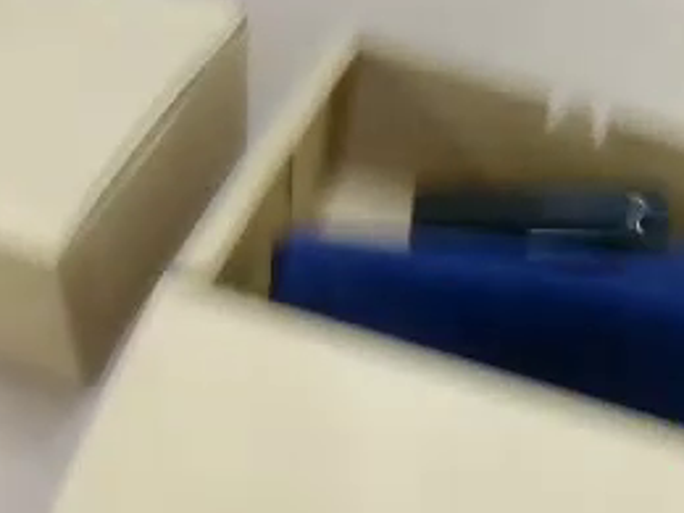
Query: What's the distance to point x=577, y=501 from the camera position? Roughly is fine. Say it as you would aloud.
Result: Twenty-eight centimetres.
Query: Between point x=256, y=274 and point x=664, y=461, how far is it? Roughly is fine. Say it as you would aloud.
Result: Eighteen centimetres.
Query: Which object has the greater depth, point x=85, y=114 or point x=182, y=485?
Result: Point x=85, y=114.
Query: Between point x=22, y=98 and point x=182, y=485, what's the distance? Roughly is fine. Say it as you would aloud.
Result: Twenty centimetres.
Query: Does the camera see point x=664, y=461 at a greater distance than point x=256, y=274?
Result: No.
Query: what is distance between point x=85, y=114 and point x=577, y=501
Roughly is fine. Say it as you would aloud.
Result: Twenty-five centimetres.
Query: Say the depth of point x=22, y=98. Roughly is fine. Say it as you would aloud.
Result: Thirty-nine centimetres.
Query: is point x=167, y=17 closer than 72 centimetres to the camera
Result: Yes.
